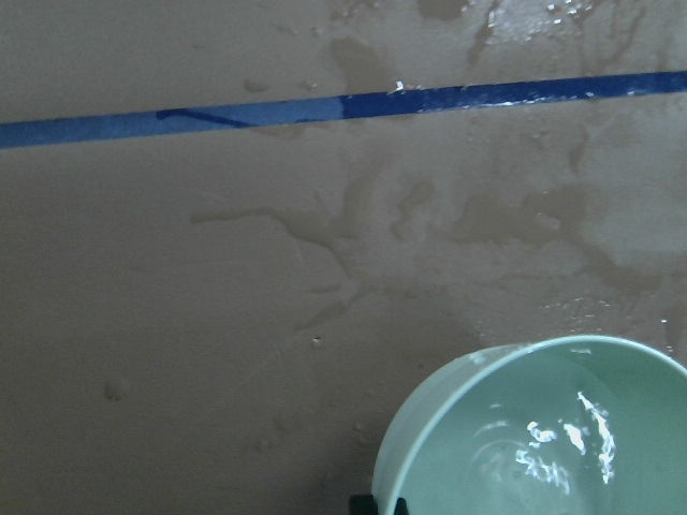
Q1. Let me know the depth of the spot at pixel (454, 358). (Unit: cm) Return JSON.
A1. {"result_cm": 21.9}

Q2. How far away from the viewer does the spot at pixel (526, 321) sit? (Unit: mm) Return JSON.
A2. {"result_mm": 224}

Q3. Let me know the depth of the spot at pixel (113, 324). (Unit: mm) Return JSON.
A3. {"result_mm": 198}

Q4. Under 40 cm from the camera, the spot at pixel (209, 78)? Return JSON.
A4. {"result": true}

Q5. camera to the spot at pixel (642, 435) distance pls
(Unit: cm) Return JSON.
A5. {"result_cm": 19.7}

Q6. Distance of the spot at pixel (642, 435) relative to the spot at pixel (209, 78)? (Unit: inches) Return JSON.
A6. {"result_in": 8.8}

